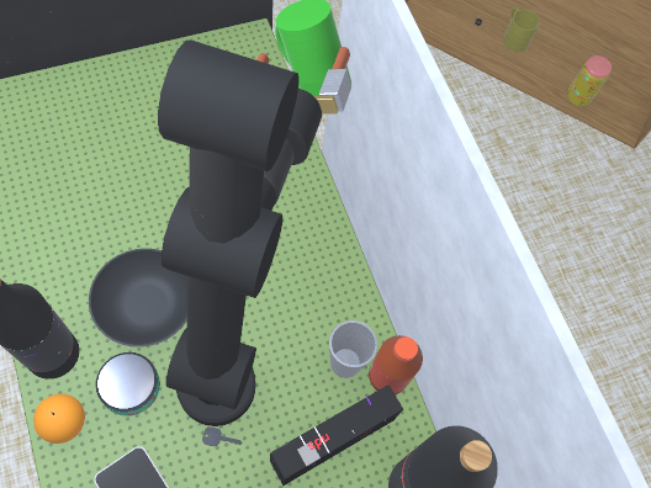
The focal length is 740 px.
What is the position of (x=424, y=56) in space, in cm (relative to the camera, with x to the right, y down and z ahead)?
(15.3, -29.1, 115.1)

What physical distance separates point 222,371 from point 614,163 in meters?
1.563

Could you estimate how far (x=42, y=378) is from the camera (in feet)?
3.499

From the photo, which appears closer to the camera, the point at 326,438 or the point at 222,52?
the point at 222,52

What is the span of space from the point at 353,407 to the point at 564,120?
1.445 metres

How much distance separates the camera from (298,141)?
30.89 inches

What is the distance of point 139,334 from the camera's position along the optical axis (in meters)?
1.095

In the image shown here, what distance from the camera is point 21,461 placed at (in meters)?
1.661

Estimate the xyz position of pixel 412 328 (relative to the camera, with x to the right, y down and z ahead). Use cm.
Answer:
(18.8, 18.2, 160.6)

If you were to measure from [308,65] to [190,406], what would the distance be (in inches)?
19.33

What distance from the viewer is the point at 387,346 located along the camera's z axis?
39.55 inches

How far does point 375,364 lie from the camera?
1.041 meters

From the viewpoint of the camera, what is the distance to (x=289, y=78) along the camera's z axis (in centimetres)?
59.2

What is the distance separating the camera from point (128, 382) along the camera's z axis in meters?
1.039

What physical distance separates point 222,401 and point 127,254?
0.300 meters

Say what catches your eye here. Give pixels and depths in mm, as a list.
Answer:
- key (216, 438): 1048 mm
- bowl (138, 298): 1121 mm
- mug (308, 41): 852 mm
- box (334, 435): 982 mm
